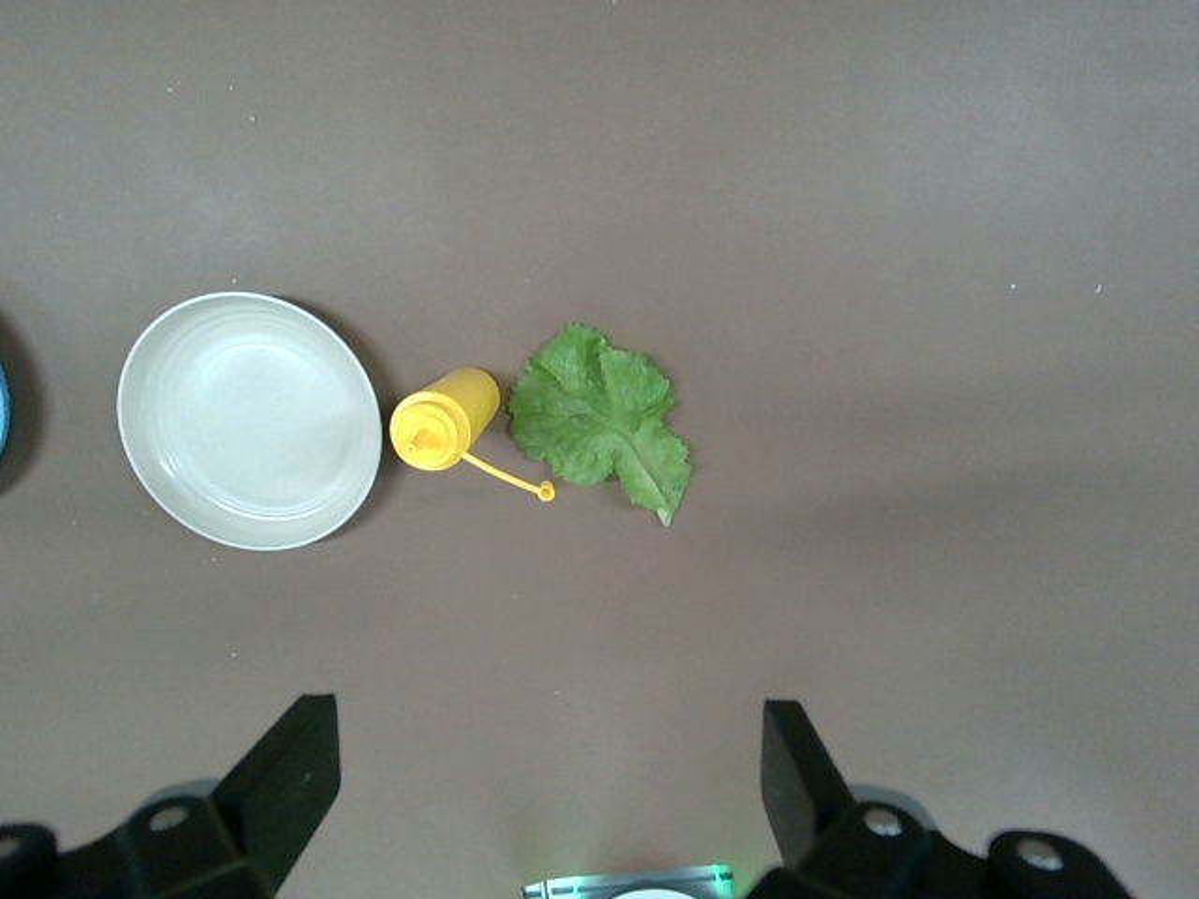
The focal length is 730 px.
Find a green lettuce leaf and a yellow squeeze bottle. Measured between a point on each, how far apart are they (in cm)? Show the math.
Green lettuce leaf: pixel (589, 401), depth ≈ 54.6 cm
Yellow squeeze bottle: pixel (435, 429), depth ≈ 41.1 cm
Difference across the image ≈ 8.8 cm
Depth difference = 54.6 − 41.1 = 13.5 cm
Total distance = √(difference across the image² + depth difference²) = √(8.8² + 13.5²) = 16.1 cm
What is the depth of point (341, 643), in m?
0.610
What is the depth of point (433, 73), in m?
0.500
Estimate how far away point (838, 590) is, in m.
0.598
